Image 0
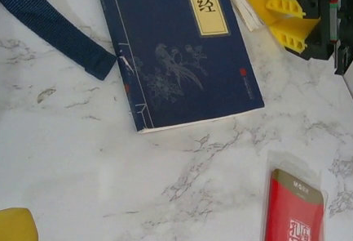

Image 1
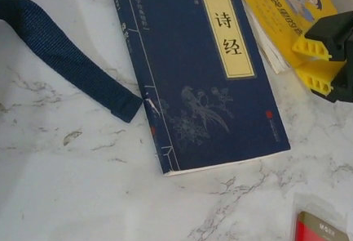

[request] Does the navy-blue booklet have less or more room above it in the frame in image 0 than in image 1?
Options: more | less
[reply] less
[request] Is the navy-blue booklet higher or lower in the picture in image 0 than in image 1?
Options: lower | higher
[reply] higher
